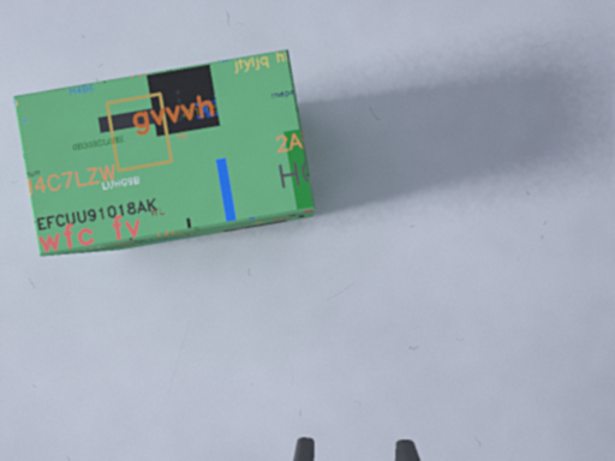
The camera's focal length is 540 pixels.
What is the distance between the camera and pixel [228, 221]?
Looks like 155 millimeters.
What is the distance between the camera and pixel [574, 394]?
Looks like 221 millimeters.
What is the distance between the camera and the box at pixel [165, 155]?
Looks like 155 millimeters.
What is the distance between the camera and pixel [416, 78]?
Looks like 222 millimeters.
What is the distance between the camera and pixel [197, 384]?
Looks like 221 millimeters.
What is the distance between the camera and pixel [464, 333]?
Looks like 221 millimeters.
